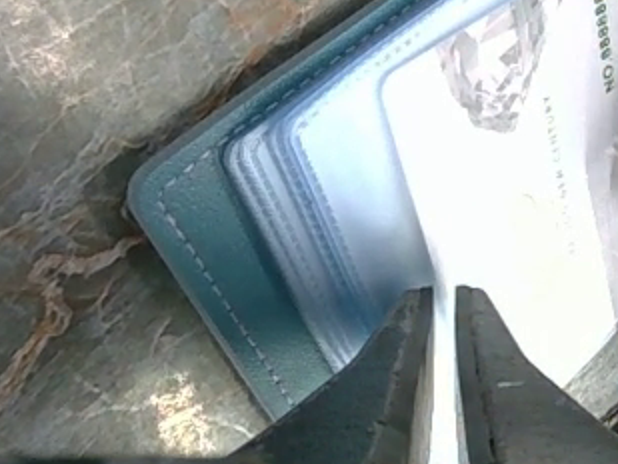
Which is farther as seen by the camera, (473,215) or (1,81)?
(473,215)

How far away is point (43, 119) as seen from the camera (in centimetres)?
11.3

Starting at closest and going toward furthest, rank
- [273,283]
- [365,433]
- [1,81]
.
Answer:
[365,433]
[1,81]
[273,283]

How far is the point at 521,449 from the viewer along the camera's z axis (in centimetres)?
7.9

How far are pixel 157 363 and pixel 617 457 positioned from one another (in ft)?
0.26

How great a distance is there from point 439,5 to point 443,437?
0.268ft

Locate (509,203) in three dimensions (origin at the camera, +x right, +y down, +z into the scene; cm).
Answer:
(3.7, -0.5, 15.6)

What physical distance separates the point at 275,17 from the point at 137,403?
61mm

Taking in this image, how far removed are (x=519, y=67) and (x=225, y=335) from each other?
0.218 ft

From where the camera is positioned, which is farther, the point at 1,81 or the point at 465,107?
the point at 465,107

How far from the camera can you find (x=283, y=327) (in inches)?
5.59

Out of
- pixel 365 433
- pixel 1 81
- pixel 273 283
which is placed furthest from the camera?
pixel 273 283

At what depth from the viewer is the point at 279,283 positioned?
0.14 m

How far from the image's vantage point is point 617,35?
0.515ft

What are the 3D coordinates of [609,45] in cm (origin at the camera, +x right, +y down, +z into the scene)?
(5.7, -3.6, 15.7)

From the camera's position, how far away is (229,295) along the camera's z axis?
134 mm

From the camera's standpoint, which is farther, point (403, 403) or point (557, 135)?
point (557, 135)

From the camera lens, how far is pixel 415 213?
0.14 metres

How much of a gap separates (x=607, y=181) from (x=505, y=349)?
74mm

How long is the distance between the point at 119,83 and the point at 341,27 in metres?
0.03

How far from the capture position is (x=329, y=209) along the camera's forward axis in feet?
0.45

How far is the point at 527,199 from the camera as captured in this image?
0.518ft

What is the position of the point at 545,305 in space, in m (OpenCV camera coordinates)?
(0.048, 0.015, 0.173)
